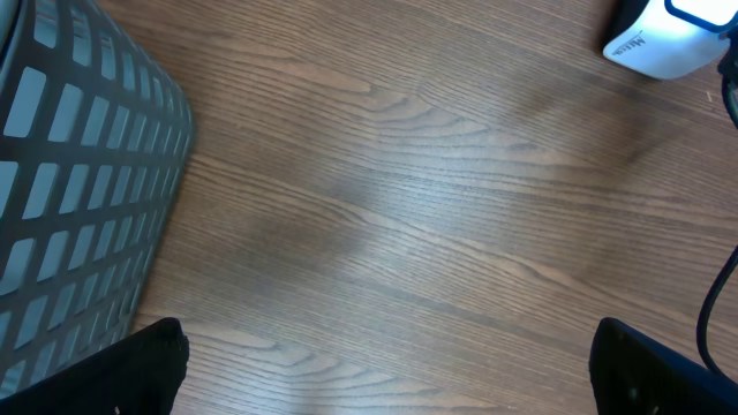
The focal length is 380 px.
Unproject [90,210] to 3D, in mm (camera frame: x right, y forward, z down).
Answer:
(-159, 210, 1)

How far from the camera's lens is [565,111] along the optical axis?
1.304ft

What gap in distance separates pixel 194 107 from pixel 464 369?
1.291 feet

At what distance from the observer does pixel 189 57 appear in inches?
14.49

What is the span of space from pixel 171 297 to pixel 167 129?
0.189 m

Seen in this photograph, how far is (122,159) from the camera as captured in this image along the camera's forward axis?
0.749 feet

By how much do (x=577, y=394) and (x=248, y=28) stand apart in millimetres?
529

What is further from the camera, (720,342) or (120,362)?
(720,342)

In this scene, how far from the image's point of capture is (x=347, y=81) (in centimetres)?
38.0

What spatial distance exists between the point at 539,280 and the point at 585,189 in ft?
0.364

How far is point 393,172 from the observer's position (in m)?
0.389

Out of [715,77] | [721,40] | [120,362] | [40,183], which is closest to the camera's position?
[120,362]

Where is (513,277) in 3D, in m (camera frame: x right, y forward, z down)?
(0.155, 0.405, 0.075)

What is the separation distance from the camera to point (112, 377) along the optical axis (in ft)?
0.229

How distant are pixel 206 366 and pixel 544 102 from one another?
45.2 centimetres

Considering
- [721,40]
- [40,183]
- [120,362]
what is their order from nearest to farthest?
[120,362], [40,183], [721,40]

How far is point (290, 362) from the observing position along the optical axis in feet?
1.294

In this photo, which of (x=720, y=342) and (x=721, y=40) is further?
(x=720, y=342)

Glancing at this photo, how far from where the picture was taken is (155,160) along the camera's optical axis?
0.275 meters

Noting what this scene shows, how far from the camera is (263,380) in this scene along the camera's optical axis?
394 millimetres

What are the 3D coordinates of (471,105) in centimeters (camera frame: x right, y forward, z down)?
(10.5, 39.0, -10.8)

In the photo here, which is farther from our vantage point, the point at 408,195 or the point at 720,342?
the point at 720,342

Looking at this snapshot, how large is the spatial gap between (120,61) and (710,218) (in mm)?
569
